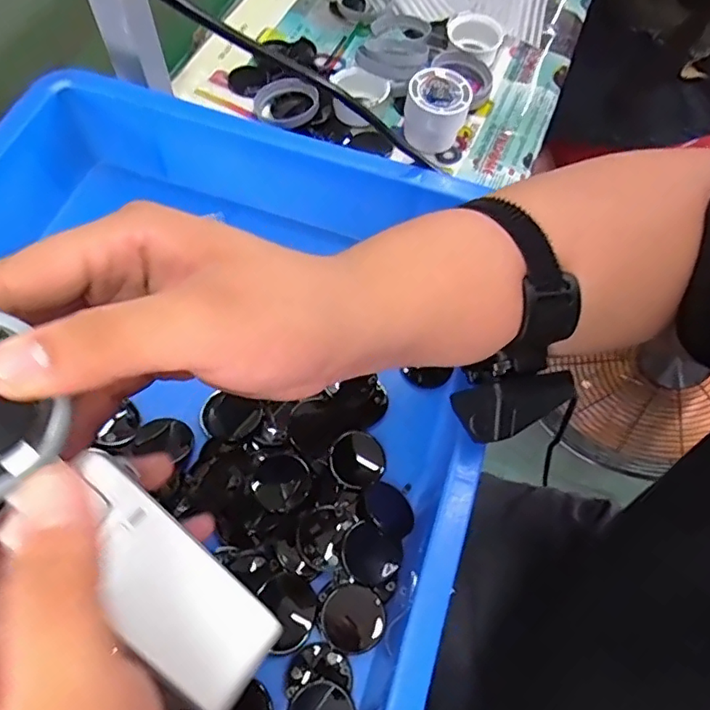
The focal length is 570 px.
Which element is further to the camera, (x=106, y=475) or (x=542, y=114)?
(x=542, y=114)

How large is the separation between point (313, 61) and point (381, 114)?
0.323 ft

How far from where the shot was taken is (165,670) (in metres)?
0.197

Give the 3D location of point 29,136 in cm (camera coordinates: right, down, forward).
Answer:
(-23.7, -15.9, 41.7)

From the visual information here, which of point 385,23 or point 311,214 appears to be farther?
point 385,23

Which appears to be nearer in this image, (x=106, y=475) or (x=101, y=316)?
(x=101, y=316)

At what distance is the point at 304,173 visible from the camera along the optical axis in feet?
1.416

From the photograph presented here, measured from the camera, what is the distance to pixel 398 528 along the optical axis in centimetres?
35.8

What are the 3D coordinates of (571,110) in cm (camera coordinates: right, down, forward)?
(34.0, -38.3, 90.1)

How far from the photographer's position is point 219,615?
0.213 m

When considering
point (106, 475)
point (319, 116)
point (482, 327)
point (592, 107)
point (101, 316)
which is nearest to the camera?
point (101, 316)

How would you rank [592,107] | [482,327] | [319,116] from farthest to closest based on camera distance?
[592,107] → [319,116] → [482,327]

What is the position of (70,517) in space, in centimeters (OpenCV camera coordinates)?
(-7.4, 4.2, 15.0)

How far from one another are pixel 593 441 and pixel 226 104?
0.841 metres

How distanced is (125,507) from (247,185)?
1.051 ft

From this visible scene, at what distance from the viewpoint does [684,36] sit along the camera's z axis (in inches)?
31.38

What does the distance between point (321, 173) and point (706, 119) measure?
2.430ft

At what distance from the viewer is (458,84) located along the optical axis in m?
0.495

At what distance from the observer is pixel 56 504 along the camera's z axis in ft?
0.491

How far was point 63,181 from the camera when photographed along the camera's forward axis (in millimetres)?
458

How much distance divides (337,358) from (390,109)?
0.403 m

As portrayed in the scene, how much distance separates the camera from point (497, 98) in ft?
1.823

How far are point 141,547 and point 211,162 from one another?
1.098 feet
